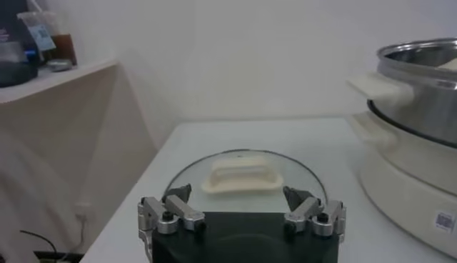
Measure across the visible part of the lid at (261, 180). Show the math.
True size ≈ 28.2 cm
Endpoints: (172, 180), (318, 180)
Size in the image = 318 - 172 = 146 px
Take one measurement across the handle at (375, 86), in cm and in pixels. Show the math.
True size ≈ 7.7 cm
Endpoints: (352, 78), (412, 100)
Size in the image = √((412 - 352)² + (100 - 78)²) = 64 px
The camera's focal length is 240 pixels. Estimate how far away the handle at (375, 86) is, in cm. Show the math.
Depth = focal length · true size / size in the image = 240 · 7.7 / 64 = 28.9 cm
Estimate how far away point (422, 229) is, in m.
0.29
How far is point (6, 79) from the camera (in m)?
0.43
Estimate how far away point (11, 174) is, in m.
0.92
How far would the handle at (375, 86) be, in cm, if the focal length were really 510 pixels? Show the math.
Depth = focal length · true size / size in the image = 510 · 7.7 / 64 = 61.4 cm
